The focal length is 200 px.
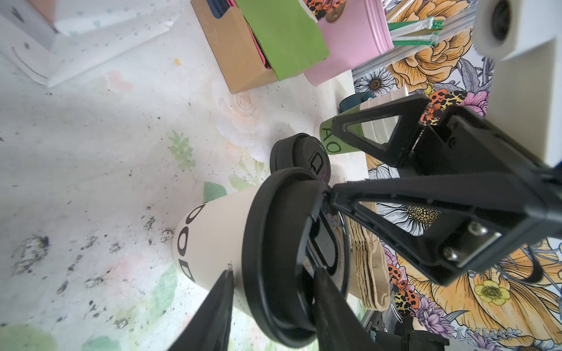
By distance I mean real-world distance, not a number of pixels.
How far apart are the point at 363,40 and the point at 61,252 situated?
0.441 meters

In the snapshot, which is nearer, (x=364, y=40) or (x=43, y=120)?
(x=43, y=120)

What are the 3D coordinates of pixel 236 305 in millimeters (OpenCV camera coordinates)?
(-19, 64, 100)

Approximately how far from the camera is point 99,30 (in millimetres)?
107

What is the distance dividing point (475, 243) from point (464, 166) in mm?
48

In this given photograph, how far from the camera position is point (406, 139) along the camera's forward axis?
183 mm

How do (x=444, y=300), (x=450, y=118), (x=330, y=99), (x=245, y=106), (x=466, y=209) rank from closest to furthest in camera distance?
(x=466, y=209) < (x=450, y=118) < (x=245, y=106) < (x=330, y=99) < (x=444, y=300)

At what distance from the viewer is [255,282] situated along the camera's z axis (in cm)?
8.2

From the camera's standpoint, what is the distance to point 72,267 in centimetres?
11.8

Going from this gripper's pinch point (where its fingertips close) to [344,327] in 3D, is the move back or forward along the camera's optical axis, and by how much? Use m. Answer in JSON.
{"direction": "back", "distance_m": 0.032}

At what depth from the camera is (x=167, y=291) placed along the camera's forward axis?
15.5 cm

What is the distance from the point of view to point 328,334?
0.073m

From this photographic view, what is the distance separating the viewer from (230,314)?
8.9 cm

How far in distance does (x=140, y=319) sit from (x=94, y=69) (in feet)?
0.559

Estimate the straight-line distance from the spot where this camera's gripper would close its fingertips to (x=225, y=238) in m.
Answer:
0.032

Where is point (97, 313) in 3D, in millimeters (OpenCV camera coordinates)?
(-110, 84, 123)

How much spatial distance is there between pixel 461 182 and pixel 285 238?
8.7cm

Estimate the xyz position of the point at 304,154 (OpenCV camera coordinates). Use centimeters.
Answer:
(4.0, -1.8, 25.8)

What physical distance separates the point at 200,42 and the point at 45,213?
0.638 ft

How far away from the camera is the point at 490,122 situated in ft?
0.440

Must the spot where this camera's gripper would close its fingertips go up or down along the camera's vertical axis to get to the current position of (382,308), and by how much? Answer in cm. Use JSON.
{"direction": "down", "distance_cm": 17.6}

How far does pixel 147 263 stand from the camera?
0.148 metres

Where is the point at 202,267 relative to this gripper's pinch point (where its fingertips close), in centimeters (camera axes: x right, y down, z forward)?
(-4.2, 0.5, 2.6)

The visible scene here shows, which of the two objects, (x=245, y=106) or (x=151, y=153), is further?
(x=245, y=106)

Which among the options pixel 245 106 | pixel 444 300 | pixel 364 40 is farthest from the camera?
pixel 444 300

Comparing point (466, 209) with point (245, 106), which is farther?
point (245, 106)

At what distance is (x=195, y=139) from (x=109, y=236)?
0.100 meters
